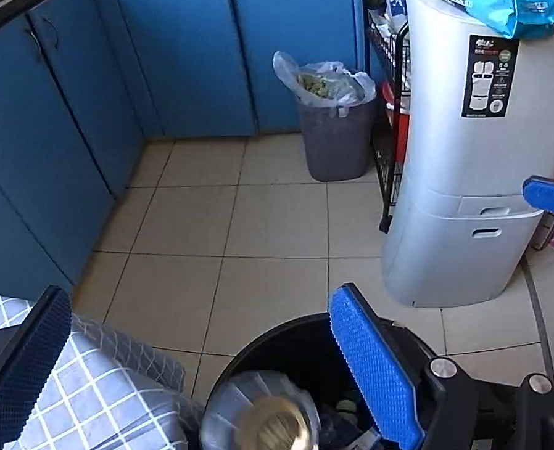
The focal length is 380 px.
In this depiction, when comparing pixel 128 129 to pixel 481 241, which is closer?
pixel 481 241

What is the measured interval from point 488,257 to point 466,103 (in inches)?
16.01

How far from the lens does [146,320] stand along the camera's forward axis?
0.943 m

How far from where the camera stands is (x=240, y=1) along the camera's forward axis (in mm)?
1008

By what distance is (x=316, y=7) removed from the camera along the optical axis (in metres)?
1.023

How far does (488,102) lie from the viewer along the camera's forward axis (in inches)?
19.10

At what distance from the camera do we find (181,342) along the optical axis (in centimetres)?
89.9

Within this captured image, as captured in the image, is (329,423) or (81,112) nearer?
(329,423)

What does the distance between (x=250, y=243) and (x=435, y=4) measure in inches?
31.88

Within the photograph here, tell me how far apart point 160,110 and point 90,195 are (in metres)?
0.456

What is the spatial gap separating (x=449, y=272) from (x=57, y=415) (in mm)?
797

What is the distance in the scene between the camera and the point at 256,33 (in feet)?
3.577

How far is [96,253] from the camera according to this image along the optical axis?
110.5 cm

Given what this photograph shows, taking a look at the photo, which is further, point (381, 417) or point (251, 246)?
point (251, 246)

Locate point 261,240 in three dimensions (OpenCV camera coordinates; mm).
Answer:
(-43, 43, 1105)

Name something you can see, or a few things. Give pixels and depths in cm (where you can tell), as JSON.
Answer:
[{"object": "gold ring", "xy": [263, 434]}, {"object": "black trash bin", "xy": [324, 335]}, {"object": "bag", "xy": [332, 89], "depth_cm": 104.0}, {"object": "white appliance", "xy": [485, 143], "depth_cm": 54.4}]

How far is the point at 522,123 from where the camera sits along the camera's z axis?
0.503 m

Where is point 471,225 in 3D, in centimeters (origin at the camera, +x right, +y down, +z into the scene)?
(39.1, 0.7, 69.0)
